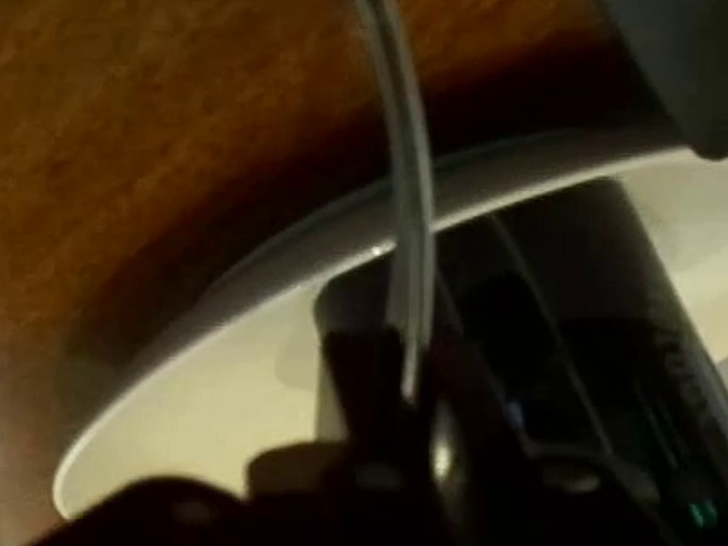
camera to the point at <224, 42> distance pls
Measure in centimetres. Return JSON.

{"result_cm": 22.2}

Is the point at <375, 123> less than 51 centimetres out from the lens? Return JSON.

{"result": true}

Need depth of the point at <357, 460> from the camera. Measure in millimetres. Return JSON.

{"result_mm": 133}

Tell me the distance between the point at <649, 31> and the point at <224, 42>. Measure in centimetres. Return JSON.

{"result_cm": 6.7}

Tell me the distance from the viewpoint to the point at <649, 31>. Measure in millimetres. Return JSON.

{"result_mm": 216}

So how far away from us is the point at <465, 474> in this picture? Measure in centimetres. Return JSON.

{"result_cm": 13.9}

